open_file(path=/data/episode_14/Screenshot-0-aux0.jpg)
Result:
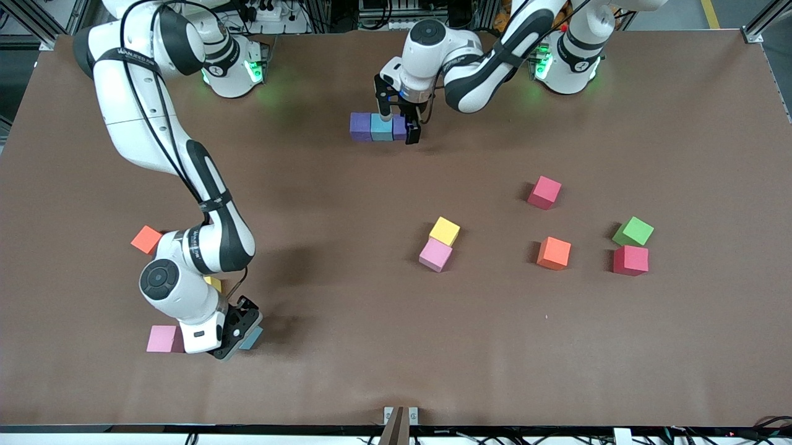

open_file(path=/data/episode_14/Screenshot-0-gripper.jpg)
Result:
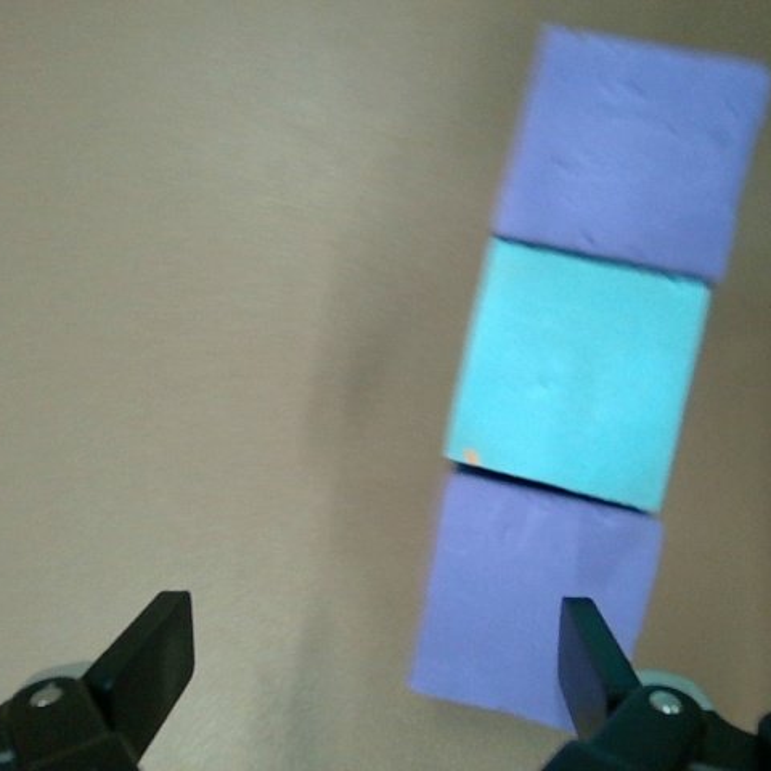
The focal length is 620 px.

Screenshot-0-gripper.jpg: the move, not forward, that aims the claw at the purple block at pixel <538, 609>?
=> Move 43 mm to the right and 5 mm up.
